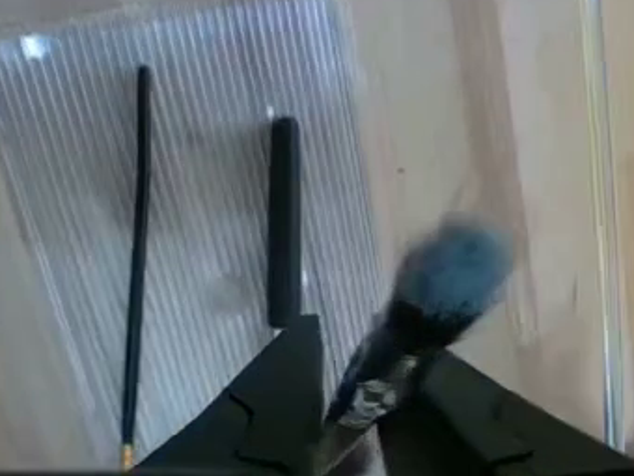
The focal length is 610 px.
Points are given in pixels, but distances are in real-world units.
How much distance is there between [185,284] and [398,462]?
0.439 feet

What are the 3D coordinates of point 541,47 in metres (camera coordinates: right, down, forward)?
(0.085, -0.072, 0.235)

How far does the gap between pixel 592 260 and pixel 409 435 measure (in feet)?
0.664

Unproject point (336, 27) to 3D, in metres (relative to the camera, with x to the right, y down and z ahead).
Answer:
(0.007, -0.072, 0.210)

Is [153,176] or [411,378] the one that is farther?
[153,176]

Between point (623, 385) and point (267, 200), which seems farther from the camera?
point (623, 385)

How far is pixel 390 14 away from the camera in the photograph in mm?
215

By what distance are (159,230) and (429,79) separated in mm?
111

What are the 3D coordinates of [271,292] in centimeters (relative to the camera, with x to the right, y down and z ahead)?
(-1.6, 1.9, 21.8)

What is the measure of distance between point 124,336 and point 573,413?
20.1cm

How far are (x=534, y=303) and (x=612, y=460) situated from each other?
0.679 feet

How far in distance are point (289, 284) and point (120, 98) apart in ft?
0.277

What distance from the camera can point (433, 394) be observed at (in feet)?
0.263

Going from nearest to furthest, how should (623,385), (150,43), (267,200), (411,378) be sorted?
(411,378), (150,43), (267,200), (623,385)

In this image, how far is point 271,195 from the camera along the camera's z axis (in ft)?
0.697

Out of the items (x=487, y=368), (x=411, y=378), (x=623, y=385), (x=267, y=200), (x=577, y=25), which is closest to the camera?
(x=411, y=378)

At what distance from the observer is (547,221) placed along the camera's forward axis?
25.3cm

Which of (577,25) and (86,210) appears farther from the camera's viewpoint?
(577,25)

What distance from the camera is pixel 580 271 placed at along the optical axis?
0.263 m

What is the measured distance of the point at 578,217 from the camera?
256 millimetres

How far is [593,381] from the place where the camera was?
0.279 m

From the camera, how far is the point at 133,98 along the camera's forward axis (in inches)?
7.76

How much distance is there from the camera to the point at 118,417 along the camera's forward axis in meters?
0.220
